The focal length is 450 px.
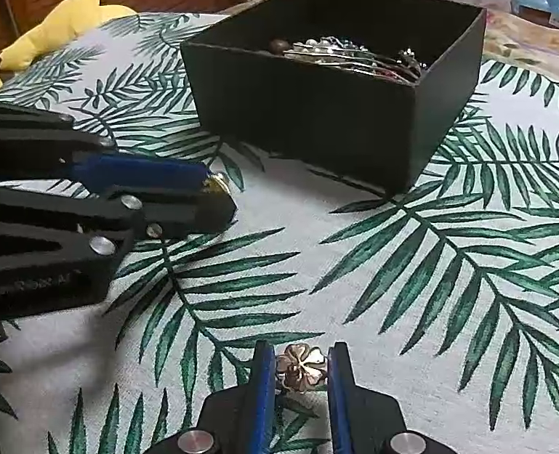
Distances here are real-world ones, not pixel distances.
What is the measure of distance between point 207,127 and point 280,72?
0.244 ft

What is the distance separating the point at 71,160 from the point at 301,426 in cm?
12.8

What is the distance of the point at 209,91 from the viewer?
0.227m

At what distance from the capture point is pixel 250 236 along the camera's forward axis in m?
0.192

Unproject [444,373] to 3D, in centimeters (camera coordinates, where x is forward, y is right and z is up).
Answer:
(13.7, 5.5, -4.9)

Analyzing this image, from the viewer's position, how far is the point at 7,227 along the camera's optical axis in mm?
102

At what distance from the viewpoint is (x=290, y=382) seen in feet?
0.420

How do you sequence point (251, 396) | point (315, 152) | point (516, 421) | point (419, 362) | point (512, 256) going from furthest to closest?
point (315, 152)
point (512, 256)
point (419, 362)
point (516, 421)
point (251, 396)

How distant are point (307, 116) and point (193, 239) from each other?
75 mm

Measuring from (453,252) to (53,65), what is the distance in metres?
0.415

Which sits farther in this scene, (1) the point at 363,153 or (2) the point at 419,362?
(1) the point at 363,153

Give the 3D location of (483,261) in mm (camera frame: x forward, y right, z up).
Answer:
(167, 82, -13)

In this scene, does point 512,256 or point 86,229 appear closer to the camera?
point 86,229

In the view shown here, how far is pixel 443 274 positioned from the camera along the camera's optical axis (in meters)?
0.165

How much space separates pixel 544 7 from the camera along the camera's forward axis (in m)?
1.464

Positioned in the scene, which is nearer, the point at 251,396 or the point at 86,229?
the point at 251,396

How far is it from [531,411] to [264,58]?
177 millimetres

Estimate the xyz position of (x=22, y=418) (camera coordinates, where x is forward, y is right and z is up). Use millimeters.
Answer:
(139, -99, -72)

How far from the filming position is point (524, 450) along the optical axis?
11.2 centimetres

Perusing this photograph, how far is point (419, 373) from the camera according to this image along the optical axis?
0.138 meters

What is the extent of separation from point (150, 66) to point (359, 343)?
0.951 feet

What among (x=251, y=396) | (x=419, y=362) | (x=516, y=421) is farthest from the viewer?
(x=419, y=362)

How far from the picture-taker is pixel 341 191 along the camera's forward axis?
0.675 ft
